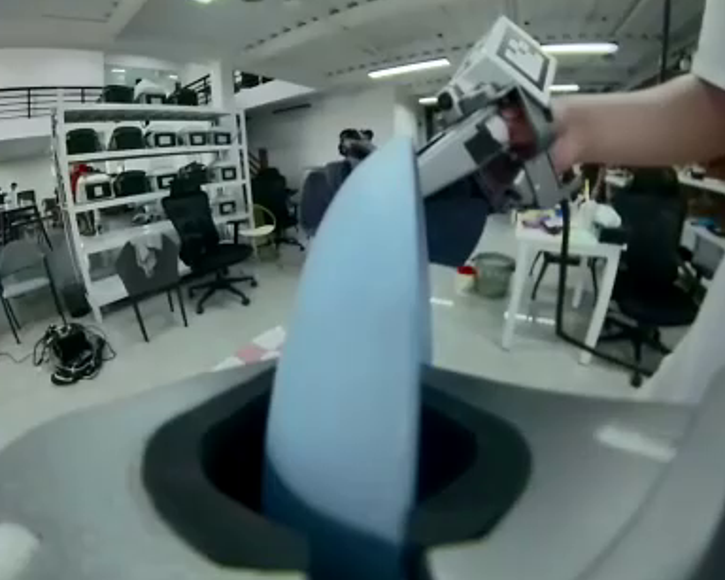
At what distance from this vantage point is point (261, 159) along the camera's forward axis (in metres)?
4.934

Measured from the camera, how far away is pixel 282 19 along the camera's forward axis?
217.3cm

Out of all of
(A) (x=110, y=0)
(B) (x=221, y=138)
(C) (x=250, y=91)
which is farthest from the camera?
(C) (x=250, y=91)

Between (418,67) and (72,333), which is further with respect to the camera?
(418,67)

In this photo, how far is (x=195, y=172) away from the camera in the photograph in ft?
7.960

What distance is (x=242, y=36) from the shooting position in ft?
7.758

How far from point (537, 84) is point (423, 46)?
14.657ft

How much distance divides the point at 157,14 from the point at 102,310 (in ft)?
9.745

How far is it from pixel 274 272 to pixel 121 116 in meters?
2.190

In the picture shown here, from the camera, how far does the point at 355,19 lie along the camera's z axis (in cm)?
220.0

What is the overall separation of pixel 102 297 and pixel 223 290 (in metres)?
1.108

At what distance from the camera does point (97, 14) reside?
3.746 ft

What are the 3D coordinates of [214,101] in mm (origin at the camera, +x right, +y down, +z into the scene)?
(-1892, -2374, 2802)

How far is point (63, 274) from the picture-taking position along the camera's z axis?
1.942 m

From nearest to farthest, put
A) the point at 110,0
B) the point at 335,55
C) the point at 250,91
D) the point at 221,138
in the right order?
the point at 110,0 < the point at 221,138 < the point at 335,55 < the point at 250,91

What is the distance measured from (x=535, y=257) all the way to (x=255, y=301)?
9.056 feet

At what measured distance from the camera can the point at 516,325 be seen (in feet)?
6.860

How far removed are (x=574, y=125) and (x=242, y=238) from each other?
298.2cm

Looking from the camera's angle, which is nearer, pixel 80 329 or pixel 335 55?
pixel 80 329

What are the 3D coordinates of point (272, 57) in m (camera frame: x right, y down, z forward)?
(-1.169, -3.132, 2.910)

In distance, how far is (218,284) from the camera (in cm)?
238.5

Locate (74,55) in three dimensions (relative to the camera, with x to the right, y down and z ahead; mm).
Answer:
(-4855, -3671, 2250)

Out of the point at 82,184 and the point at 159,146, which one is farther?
the point at 159,146
